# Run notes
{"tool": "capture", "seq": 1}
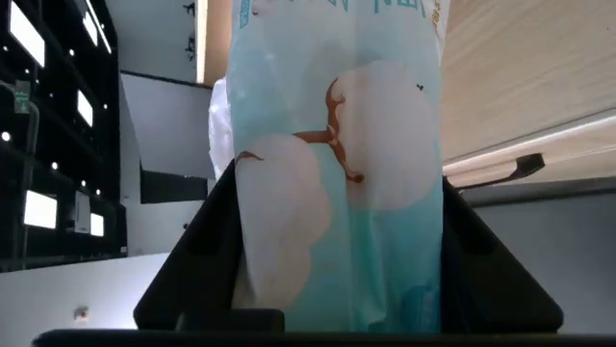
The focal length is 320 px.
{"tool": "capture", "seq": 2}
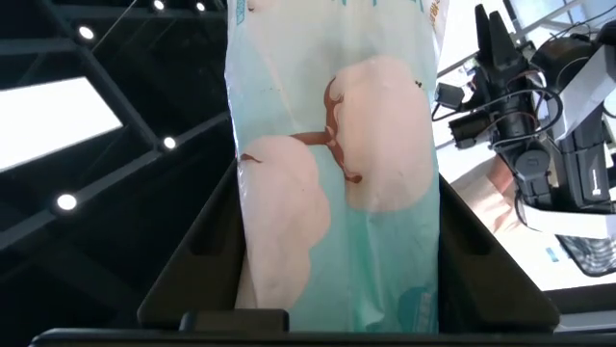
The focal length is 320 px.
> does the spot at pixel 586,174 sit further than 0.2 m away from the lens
yes
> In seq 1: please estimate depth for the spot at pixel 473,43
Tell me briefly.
Looks like 0.236 m.
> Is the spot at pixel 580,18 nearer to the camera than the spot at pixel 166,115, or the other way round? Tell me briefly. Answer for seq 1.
Closer: the spot at pixel 580,18
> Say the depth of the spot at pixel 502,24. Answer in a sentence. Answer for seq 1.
It's roughly 0.212 m from the lens.
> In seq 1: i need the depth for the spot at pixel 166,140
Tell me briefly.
About 1.134 m.
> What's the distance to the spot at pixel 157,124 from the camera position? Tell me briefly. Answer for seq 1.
Around 1.067 m.
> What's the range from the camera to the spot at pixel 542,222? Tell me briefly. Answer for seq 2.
About 0.615 m from the camera.
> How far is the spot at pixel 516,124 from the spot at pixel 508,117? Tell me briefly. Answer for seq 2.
Roughly 0.019 m in a straight line.
